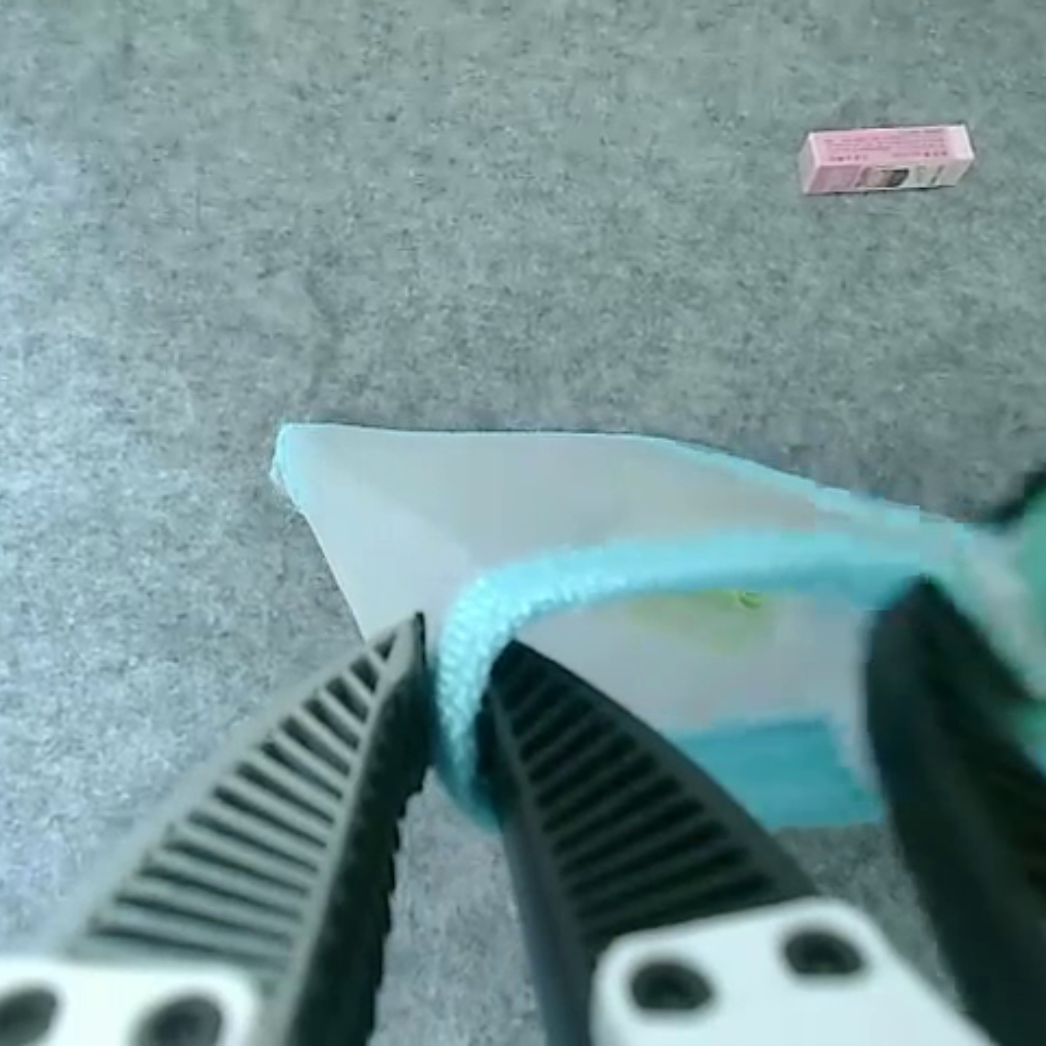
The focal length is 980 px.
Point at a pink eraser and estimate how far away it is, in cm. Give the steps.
Position in the image: (877, 157)
Edge pixels: (800, 163), (972, 155)
Size in pixels = √((972 − 800)² + (163 − 155)²) = 172 px
True size ≈ 5.9 cm
Distance = focal length × true size / size in pixels = 980 × 5.9 / 172 = 33.6 cm
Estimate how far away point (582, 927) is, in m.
0.083
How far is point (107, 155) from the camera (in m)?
0.348
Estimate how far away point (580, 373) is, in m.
0.328
